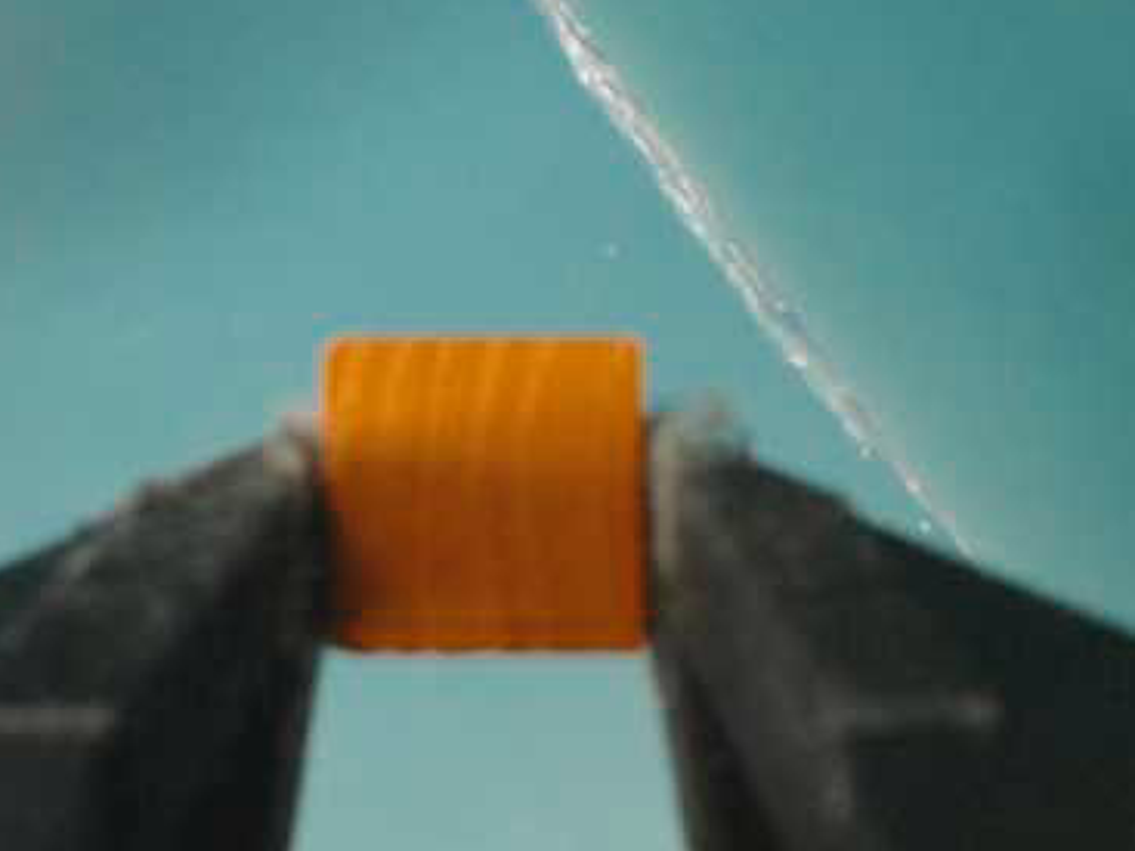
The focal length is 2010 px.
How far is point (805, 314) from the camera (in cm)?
33.1
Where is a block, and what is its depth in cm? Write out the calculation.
Pixel: (483, 490)
Edges: (482, 338), (482, 651)
Size in the image = 651 - 338 = 313 px
Physical size ≈ 2.3 cm
Depth = focal length * physical size / size in the image = 2010 * 2.3 / 313 = 14.8 cm
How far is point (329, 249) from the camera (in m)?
0.33
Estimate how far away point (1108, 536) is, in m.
0.32
